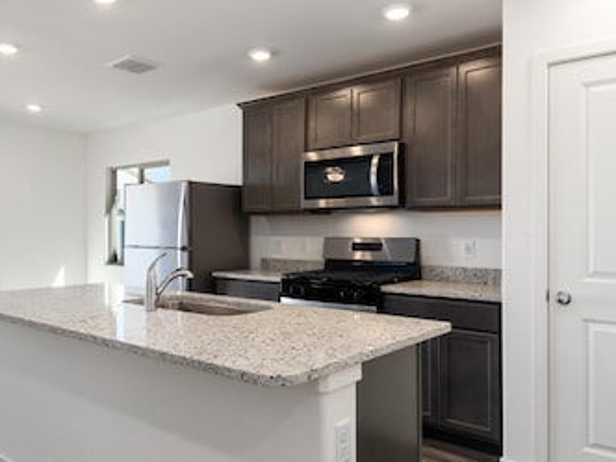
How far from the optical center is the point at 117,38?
3295mm

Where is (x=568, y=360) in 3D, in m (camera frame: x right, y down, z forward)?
(1.20, 0.61, 2.82)

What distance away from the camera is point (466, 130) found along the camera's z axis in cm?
348

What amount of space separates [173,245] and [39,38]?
1.93m

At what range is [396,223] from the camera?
4.21m

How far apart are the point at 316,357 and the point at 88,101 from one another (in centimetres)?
415

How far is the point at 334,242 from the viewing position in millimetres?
4448

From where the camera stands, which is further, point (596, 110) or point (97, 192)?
point (97, 192)

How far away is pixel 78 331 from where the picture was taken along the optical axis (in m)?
1.87

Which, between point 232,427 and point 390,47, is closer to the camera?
point 232,427

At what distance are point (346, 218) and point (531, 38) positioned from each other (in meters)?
1.94

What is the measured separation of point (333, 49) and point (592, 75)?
1542 millimetres

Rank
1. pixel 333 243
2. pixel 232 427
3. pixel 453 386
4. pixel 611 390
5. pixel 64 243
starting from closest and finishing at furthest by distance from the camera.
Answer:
pixel 232 427
pixel 611 390
pixel 453 386
pixel 333 243
pixel 64 243

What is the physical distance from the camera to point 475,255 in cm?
386

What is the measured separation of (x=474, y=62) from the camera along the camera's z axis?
11.3 ft

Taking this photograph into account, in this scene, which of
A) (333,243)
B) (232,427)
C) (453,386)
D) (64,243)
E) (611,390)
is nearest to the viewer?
(232,427)

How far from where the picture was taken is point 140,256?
488 centimetres

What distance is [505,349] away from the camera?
2.97 meters

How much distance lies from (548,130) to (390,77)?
48.8 inches

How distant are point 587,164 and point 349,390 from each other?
5.78ft

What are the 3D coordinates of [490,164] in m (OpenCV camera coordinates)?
(1.03, -0.39, 3.41)

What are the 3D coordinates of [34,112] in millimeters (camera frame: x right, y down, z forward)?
(-2740, -1188, 5226)

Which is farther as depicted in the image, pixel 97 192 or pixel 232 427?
pixel 97 192
